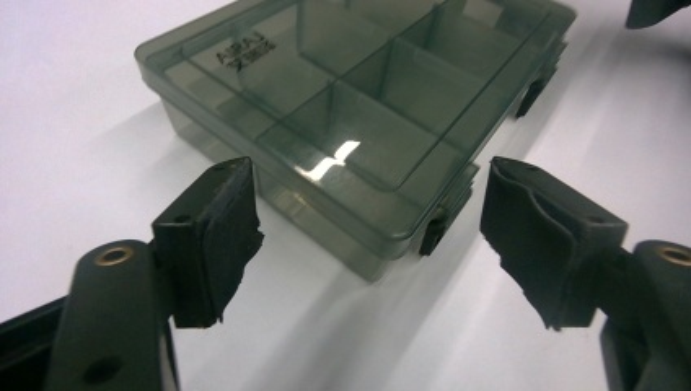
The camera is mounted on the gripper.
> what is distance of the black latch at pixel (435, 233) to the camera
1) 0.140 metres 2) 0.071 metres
1
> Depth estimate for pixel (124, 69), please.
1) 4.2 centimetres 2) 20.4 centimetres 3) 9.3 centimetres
2
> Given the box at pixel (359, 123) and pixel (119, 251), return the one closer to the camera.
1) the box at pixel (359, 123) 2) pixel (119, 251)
2
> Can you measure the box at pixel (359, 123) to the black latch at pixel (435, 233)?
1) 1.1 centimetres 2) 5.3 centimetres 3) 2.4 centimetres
2
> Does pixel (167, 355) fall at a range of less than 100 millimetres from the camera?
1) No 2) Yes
2
